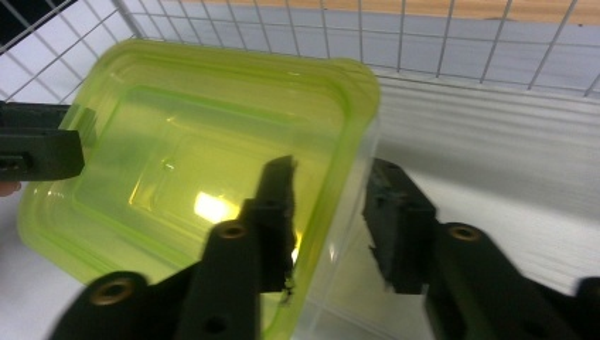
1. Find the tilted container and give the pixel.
(184, 142)
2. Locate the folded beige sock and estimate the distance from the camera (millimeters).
can't see any folded beige sock
